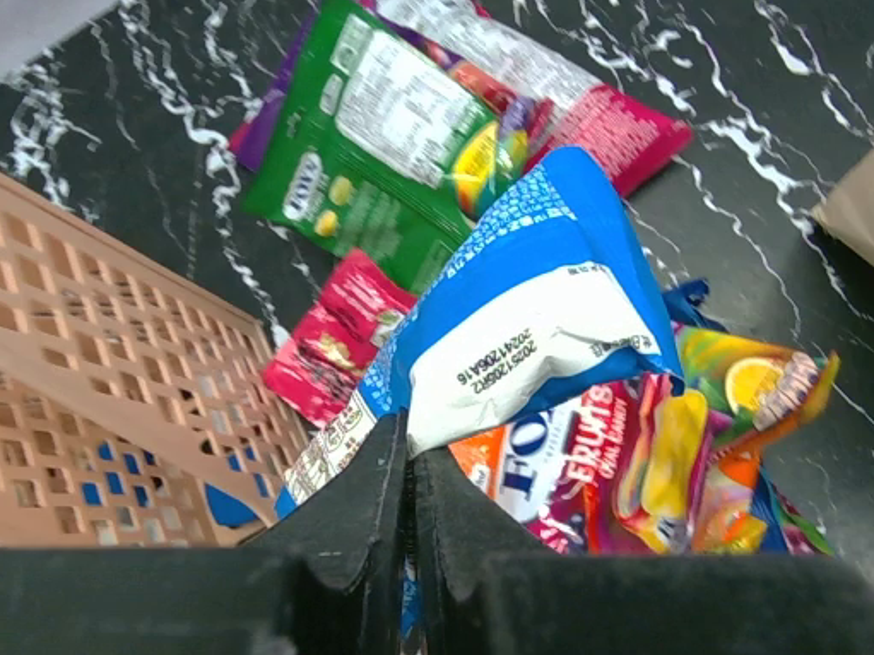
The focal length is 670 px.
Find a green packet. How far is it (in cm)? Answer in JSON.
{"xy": [380, 154], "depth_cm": 37.1}
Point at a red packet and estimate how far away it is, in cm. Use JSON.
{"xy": [315, 371], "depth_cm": 41.9}
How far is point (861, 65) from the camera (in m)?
0.40
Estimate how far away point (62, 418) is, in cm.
35.2
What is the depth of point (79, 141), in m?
0.54
